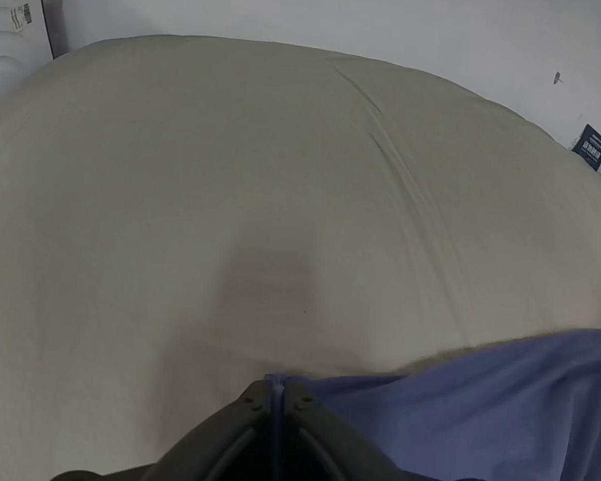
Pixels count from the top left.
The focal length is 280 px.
the spot at pixel 439,357 behind the spot at pixel 102,336 (depth) - 2.0 cm.
further back: the spot at pixel 141,312 or the spot at pixel 264,120 - The spot at pixel 264,120.
range to the spot at pixel 65,267 - 13.1 cm.
the spot at pixel 264,120 → the spot at pixel 439,357 length - 24.8 cm.
